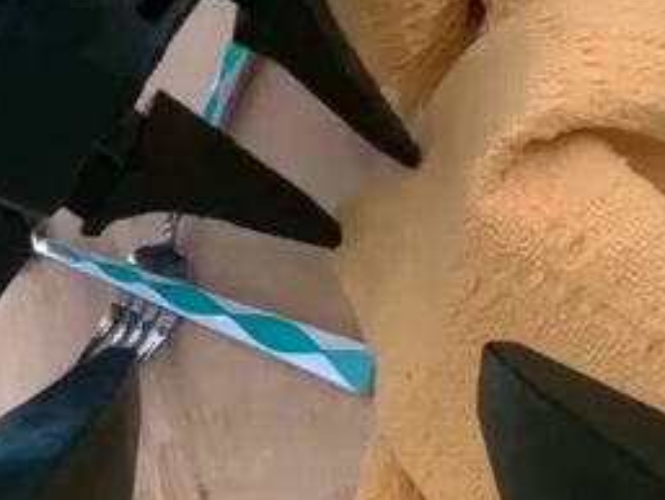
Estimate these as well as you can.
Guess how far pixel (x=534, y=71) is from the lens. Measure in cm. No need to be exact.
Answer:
21 cm.
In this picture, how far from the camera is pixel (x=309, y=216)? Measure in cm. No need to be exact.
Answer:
26 cm.
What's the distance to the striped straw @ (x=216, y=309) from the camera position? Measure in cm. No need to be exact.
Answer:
28 cm.
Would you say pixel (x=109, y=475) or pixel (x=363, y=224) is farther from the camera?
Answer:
Pixel (x=363, y=224).
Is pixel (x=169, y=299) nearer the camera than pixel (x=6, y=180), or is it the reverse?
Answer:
Pixel (x=6, y=180).
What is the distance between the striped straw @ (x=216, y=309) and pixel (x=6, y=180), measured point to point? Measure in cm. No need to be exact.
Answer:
12 cm.
